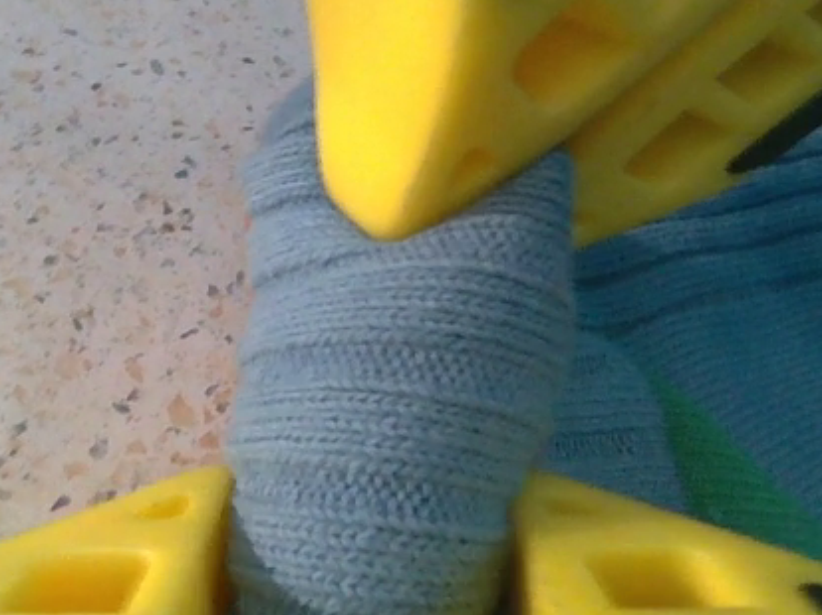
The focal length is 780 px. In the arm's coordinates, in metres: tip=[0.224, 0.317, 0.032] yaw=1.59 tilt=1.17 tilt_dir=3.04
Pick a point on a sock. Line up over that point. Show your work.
Sock: at (388, 350)
Going straight down, the gripper lands at: (361, 506)
Offset right in the image ~ -0.005 m (measured parallel to the ground, though from here the point appears right of the landing spot)
Offset up in the image ~ 0.006 m
Image right, in the arm's axes = (cos(yaw), sin(yaw)) = (cos(1.59), sin(1.59)) = (-0.019, 1.000)
Image up, in the arm's axes = (-sin(yaw), cos(yaw)) = (-1.000, -0.019)
Move = offset right * image right + offset up * image up = -0.005 * (-0.019, 1.000) + 0.006 * (-1.000, -0.019) = (-0.006, -0.005) m
Goal = tip + move = (0.224, 0.317) + (-0.006, -0.005) = (0.218, 0.312) m
Distance to move = sqrt((-0.006)**2 + (-0.005)**2) = 0.008 m
Lined up to begin with (within 0.02 m)? 0.008 < 0.02, so yes
